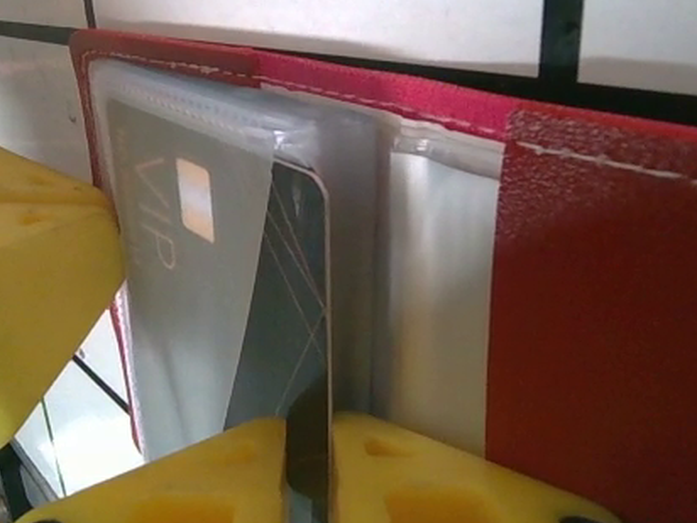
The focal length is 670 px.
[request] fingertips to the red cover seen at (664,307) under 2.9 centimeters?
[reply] No.
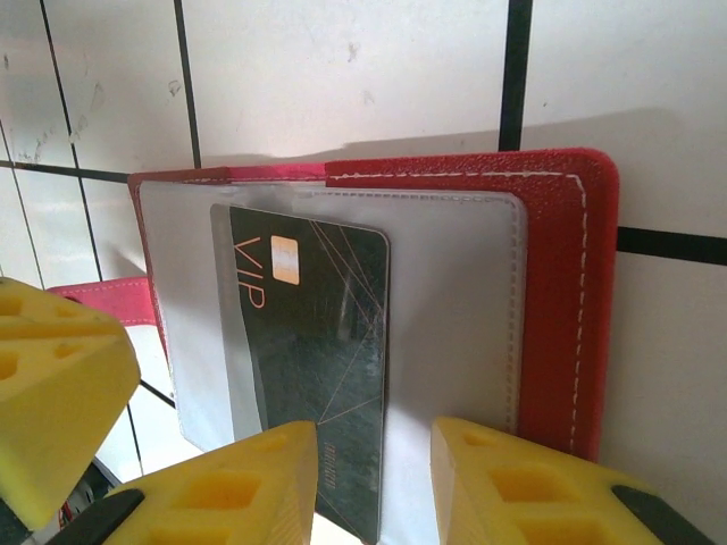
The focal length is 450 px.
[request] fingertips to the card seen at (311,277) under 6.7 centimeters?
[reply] Yes.
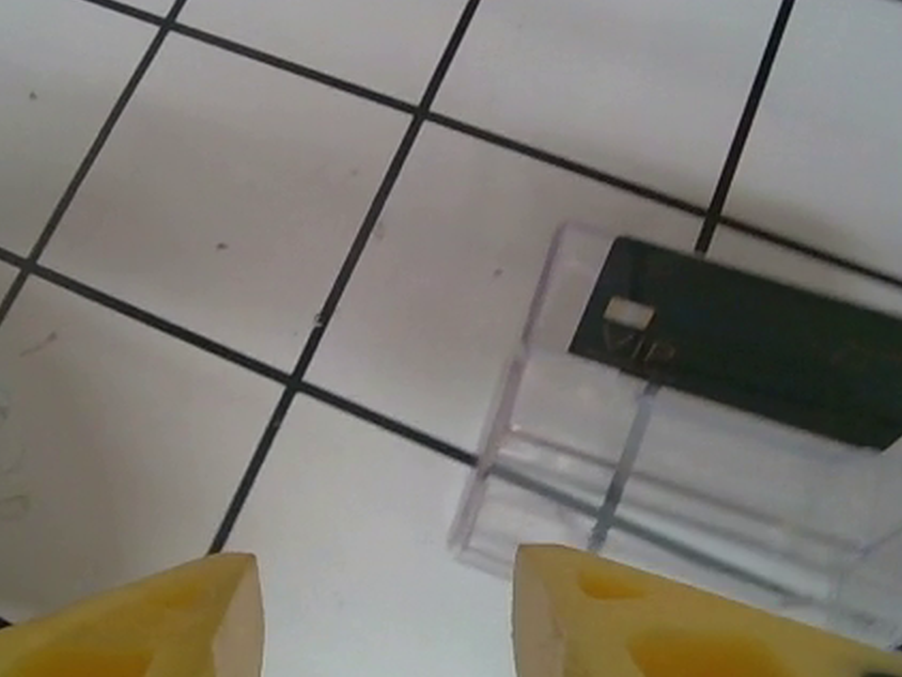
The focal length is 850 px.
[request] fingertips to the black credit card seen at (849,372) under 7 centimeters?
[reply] No.
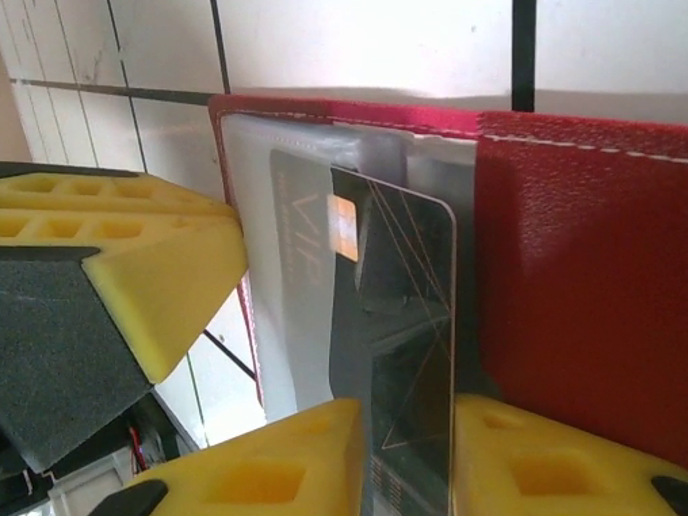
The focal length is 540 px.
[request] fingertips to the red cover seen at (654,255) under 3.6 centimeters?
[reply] No.
